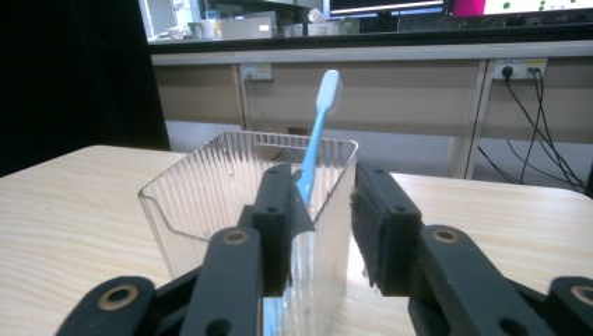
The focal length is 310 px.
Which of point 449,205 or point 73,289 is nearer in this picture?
point 73,289

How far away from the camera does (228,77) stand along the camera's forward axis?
1.550m

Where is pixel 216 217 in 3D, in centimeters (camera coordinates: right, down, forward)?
(-6.1, 3.8, 23.3)

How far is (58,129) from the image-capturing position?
1.173 metres

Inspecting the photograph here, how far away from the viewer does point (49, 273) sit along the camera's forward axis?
0.885 ft

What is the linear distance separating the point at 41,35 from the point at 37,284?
1.224 metres

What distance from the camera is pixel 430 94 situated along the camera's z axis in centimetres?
129.3

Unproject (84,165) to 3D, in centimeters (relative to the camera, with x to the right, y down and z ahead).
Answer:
(-34.3, -0.3, 49.0)

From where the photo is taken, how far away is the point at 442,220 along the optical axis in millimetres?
305

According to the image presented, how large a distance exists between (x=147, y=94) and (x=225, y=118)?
0.472 meters

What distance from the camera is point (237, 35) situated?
1448 millimetres

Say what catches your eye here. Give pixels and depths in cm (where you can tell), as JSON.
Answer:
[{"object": "toothbrush", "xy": [322, 105]}, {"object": "cup", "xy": [210, 189], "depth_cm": 22.7}]

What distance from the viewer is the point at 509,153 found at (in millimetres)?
1767

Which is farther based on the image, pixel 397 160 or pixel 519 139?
pixel 397 160

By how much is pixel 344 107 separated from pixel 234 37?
2.057 feet

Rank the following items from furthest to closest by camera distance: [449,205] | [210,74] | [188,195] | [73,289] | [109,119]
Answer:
[210,74] → [109,119] → [449,205] → [73,289] → [188,195]

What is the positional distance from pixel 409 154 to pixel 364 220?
81.15 inches

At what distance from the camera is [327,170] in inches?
8.52
